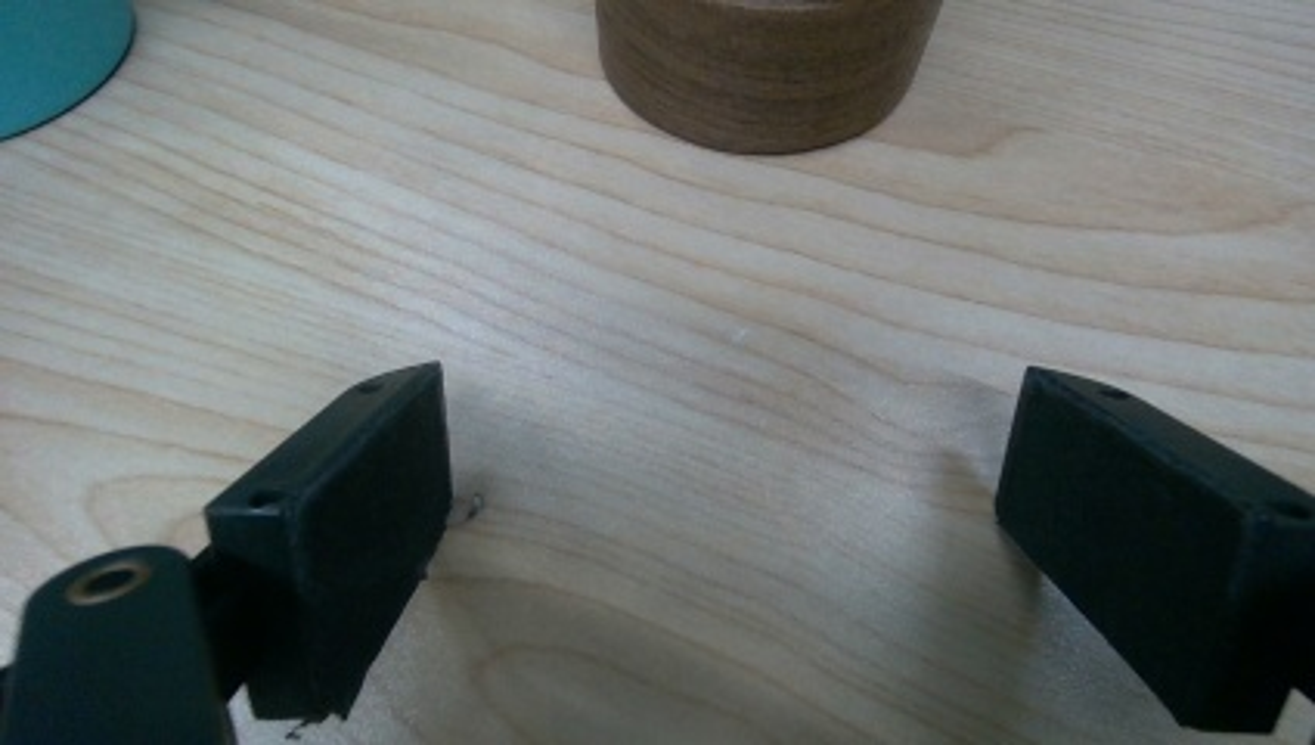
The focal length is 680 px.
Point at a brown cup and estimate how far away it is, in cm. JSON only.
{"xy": [767, 69], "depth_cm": 11.5}
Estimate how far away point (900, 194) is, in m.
0.129
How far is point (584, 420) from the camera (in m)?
0.108
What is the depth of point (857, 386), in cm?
11.0
